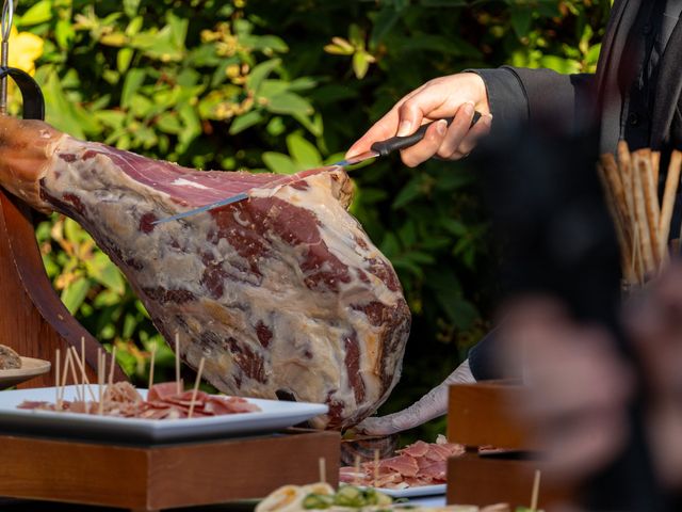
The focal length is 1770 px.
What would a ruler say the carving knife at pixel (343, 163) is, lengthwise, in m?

Maybe 0.431 meters.

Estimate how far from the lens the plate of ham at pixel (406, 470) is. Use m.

Roughly 2.072 meters from the viewpoint.

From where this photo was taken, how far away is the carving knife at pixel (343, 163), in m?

The carving knife at pixel (343, 163) sits about 2.167 meters away.

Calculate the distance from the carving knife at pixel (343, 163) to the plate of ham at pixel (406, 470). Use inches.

Close to 15.1 inches.

